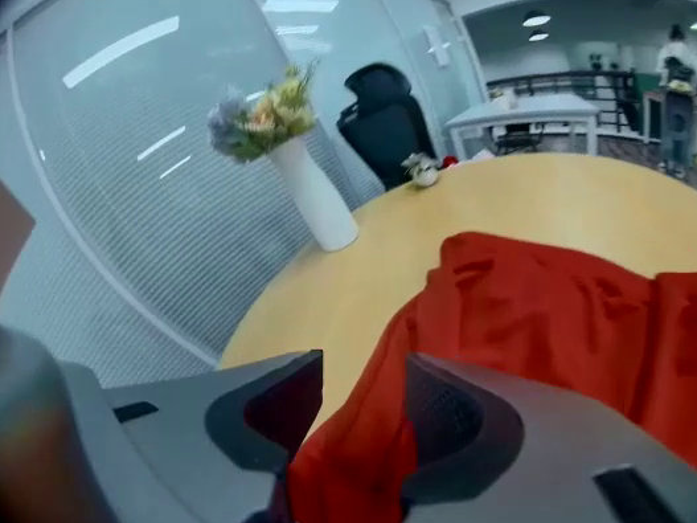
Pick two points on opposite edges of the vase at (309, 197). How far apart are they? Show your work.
True size ~ 8.0 cm
Edge pixels: (297, 205), (332, 184)
Size in pixels = sqrt((332 - 297)**2 + (205 - 184)**2) = 41 px
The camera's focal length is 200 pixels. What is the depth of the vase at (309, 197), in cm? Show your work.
Depth = focal length * true size / size in pixels = 200 * 8.0 / 41 = 39.0 cm
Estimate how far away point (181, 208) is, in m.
0.563
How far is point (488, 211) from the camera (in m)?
0.321
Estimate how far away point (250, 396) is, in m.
0.048
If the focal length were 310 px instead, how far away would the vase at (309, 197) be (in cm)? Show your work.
Depth = focal length * true size / size in pixels = 310 * 8.0 / 41 = 60.5 cm
